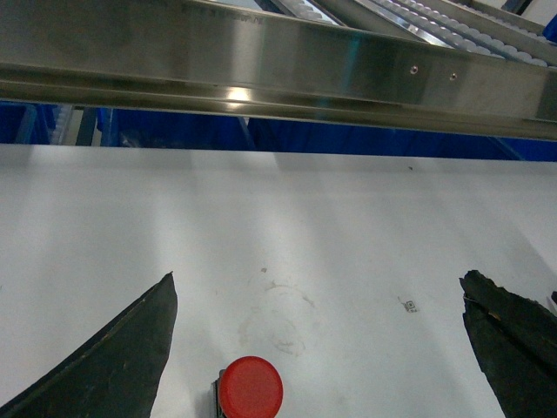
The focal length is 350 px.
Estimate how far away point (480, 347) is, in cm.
9.1
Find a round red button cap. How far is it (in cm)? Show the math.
Location: (250, 387)
Edges: (219, 387), (282, 387)
Size in pixels = 282 - 219 = 63 px
True size ≈ 3.7 cm
Distance = focal length * true size / size in pixels = 350 * 3.7 / 63 = 20.6 cm
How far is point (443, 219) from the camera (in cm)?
48.2
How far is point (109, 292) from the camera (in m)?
0.295
